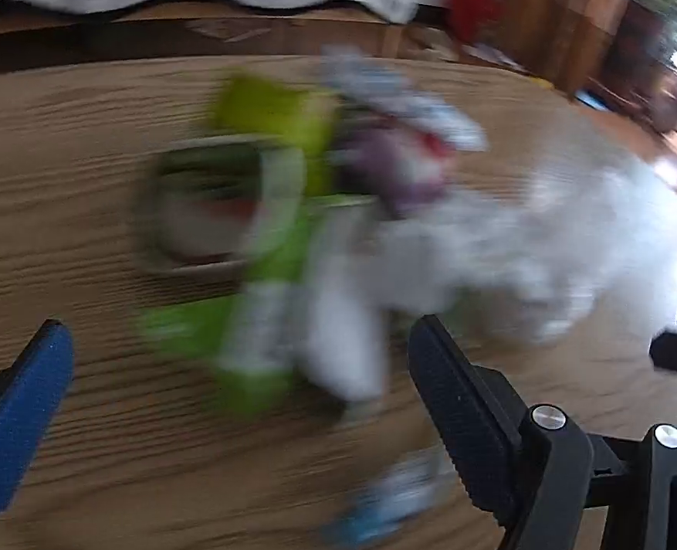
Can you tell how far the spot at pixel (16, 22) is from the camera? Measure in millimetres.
691 millimetres or so.
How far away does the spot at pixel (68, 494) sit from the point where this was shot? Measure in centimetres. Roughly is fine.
15 centimetres or so.
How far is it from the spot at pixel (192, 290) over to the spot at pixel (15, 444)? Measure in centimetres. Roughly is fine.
My estimate is 17 centimetres.
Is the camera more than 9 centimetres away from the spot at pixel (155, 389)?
Yes
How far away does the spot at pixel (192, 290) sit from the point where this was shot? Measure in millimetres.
I'd estimate 236 millimetres.
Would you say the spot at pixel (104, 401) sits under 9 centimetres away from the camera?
No
